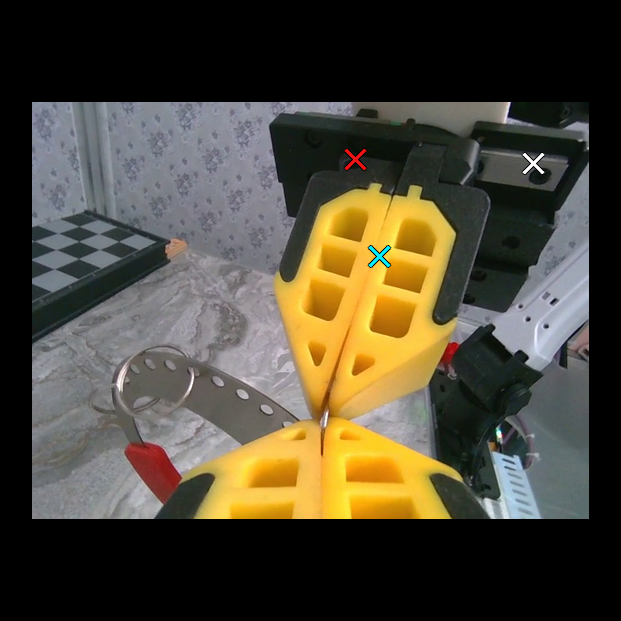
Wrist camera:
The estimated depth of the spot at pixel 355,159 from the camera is 11.0 cm.
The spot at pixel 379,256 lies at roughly 9.3 cm from the camera.
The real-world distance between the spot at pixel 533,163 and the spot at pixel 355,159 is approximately 5.5 cm.
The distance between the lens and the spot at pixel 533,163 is 10.5 cm.
